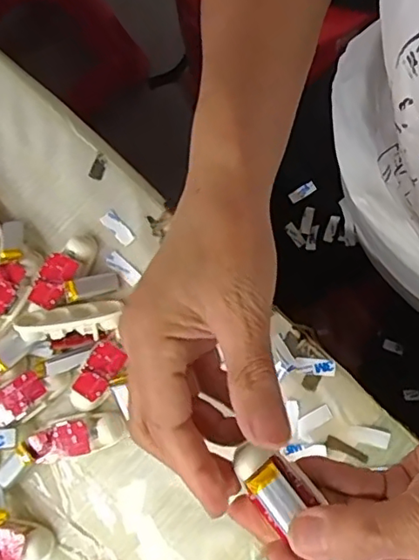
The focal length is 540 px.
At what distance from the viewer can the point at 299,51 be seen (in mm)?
310

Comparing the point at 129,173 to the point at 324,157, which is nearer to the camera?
the point at 129,173

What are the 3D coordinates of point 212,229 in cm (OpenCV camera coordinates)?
(0.2, -2.3, 24.4)

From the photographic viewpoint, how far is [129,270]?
1.281ft

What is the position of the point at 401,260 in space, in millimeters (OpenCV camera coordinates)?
(161, -17, 437)

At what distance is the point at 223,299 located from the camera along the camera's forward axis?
0.773ft

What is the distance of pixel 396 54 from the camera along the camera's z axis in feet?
0.905

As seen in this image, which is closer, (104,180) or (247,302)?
(247,302)

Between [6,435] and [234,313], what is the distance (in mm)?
207

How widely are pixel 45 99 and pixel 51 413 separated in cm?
22.6

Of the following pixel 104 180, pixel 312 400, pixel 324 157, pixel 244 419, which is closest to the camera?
pixel 244 419

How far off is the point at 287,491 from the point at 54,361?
191 mm

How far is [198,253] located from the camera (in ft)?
0.789

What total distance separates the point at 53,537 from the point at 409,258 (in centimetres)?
31.9

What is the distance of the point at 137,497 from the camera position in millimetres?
372

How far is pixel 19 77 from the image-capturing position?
0.428 metres

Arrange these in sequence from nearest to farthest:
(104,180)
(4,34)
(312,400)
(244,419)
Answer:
(244,419) → (312,400) → (104,180) → (4,34)

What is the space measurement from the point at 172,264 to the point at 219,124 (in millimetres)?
74

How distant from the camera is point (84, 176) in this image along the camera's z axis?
0.403 meters

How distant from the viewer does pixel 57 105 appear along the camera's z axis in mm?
422

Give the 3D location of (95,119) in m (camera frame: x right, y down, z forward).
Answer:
(-0.220, -0.320, 1.098)

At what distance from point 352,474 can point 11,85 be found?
1.180 feet

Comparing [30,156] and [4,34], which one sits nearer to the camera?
[30,156]
